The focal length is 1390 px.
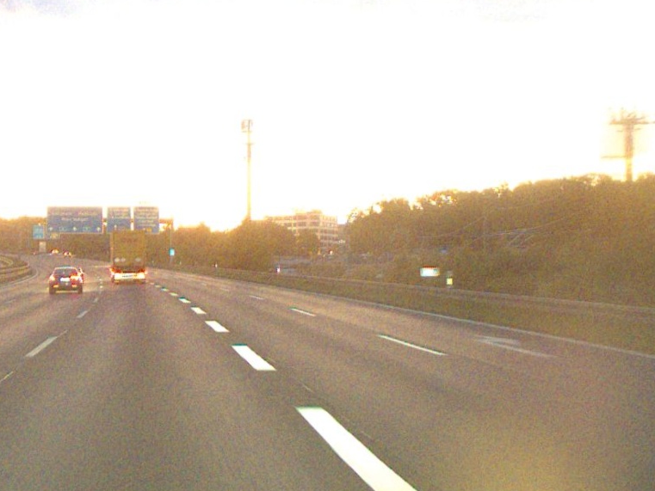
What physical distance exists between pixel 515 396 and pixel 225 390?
142 inches

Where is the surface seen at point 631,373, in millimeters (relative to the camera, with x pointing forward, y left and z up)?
(20922, -4421, -1798)

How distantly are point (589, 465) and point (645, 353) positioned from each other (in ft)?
47.6

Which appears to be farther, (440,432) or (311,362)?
(311,362)

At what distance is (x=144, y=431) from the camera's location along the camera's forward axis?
13.2 metres

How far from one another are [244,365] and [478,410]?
7078mm

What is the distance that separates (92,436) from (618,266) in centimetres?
3027

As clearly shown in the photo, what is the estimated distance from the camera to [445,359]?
2358cm

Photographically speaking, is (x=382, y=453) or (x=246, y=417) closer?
(x=382, y=453)

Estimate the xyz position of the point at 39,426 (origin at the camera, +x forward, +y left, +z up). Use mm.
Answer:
(13346, 2810, -1687)

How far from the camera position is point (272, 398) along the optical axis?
1658 centimetres

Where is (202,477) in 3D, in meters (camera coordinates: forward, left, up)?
(10.27, 0.93, -1.65)

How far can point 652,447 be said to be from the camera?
1249cm

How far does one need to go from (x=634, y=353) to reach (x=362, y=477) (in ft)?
51.9

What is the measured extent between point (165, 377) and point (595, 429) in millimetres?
7483

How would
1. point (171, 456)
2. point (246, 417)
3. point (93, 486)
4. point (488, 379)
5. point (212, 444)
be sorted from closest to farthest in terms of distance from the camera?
1. point (93, 486)
2. point (171, 456)
3. point (212, 444)
4. point (246, 417)
5. point (488, 379)

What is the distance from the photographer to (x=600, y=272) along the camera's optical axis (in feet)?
133

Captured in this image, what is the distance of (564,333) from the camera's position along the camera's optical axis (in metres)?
31.8

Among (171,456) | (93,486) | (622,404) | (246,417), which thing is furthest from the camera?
(622,404)

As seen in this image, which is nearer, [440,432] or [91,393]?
[440,432]

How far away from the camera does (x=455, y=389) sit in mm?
18015

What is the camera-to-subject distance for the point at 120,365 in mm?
22102

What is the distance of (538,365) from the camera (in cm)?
2223
